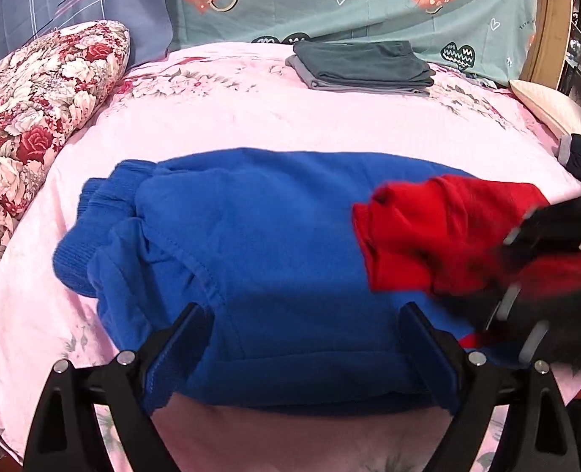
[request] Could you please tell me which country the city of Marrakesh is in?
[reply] Morocco
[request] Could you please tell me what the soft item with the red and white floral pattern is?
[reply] A pillow or cushion
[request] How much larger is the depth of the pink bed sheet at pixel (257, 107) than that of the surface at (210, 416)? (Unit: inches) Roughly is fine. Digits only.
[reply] 9
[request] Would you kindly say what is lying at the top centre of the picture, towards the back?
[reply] Folded dark grey cloth
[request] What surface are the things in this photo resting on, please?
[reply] A bed with a pink sheet
